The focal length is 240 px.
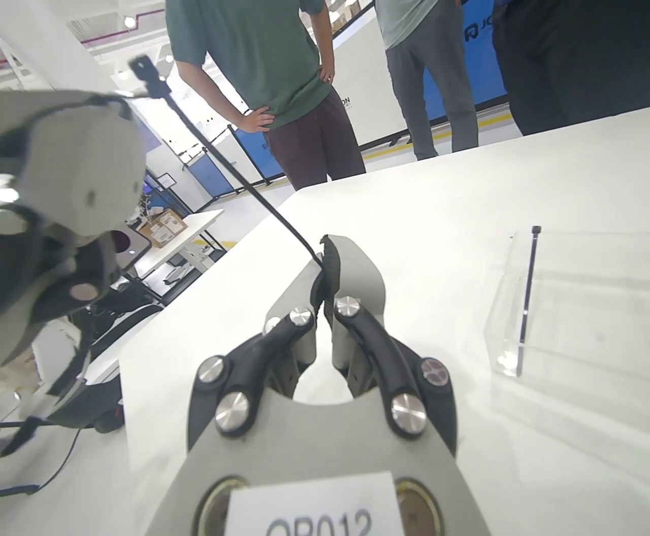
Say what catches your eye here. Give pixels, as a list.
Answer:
- clear tray (568, 315)
- black zip tie (229, 167)

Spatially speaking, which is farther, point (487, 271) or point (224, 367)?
point (487, 271)

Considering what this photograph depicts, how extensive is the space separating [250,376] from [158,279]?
2.844 metres

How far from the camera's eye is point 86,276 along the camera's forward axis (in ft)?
0.296

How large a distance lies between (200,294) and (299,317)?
463 mm

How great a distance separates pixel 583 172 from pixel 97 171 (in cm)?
37.2

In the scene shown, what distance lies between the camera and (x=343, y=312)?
0.275 ft

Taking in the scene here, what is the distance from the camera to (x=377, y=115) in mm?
2198

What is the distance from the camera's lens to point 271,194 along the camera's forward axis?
3171 millimetres

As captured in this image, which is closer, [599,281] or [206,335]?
[599,281]

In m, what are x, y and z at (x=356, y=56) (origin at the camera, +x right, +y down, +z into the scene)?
(0.228, -1.701, 1.951)

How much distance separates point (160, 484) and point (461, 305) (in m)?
0.312

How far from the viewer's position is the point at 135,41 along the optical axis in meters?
3.106

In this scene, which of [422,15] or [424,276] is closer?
[424,276]

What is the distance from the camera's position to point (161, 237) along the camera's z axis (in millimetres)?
1358

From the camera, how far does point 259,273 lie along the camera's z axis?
409mm

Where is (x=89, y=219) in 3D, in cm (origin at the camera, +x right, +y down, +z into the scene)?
(-8.0, -1.2, 7.4)

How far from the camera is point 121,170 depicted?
0.267 ft
